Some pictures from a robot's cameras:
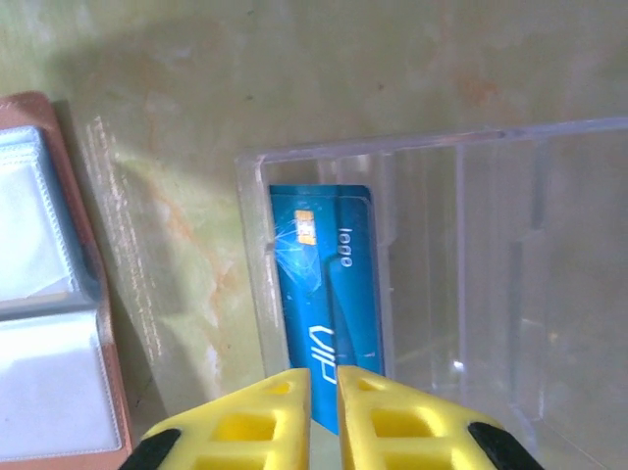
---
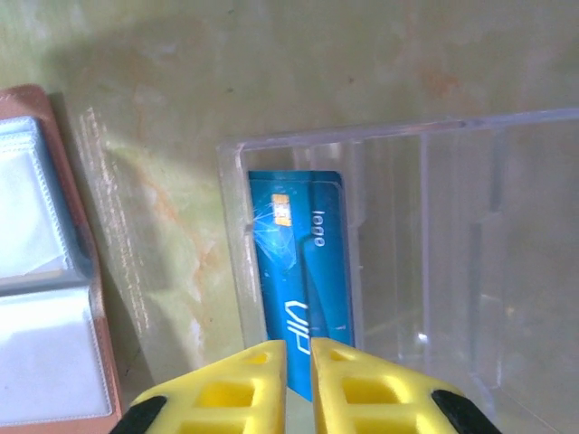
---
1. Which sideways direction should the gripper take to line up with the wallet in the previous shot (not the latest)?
Left.
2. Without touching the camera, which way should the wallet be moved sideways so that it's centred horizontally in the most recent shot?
Right.
